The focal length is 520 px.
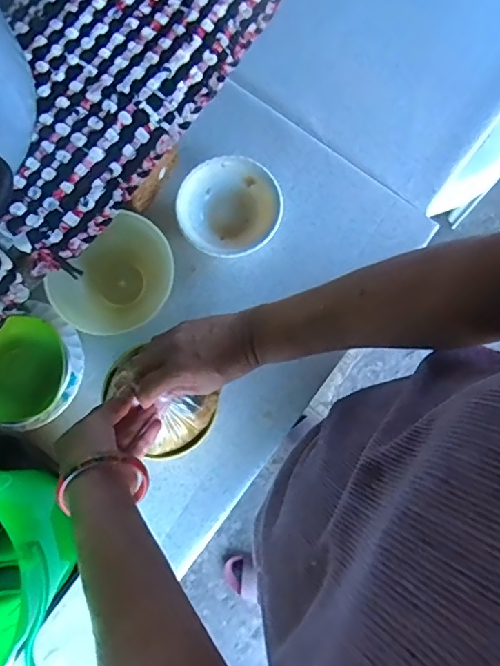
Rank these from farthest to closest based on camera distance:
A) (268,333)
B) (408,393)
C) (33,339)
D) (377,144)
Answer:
(377,144), (33,339), (268,333), (408,393)

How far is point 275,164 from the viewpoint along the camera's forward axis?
613 millimetres

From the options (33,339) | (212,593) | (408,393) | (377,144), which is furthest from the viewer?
(212,593)

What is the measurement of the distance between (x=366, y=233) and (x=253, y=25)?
251 mm

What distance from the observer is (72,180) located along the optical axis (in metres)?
0.444

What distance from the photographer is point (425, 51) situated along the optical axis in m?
0.642

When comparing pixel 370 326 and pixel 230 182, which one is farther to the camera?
pixel 230 182

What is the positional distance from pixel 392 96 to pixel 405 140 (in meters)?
0.062

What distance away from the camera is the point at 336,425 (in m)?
0.358

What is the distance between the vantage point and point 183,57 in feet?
1.530

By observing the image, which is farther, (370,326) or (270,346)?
(270,346)

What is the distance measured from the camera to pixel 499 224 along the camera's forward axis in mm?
1348

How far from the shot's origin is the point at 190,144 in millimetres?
602

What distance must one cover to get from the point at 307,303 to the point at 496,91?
1.403 ft

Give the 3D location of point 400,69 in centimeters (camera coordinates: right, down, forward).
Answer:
(18.8, -33.0, 63.5)

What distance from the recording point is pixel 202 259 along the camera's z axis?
1.944 ft

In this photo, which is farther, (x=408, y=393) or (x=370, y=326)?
(x=370, y=326)

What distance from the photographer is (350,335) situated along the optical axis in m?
0.414

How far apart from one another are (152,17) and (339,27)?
0.284 meters

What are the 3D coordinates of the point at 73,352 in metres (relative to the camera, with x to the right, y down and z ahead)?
(-0.192, 0.022, 0.561)

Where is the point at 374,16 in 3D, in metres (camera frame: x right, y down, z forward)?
(0.158, -0.404, 0.647)

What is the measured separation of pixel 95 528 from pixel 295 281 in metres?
0.341

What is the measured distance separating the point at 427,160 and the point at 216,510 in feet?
1.555
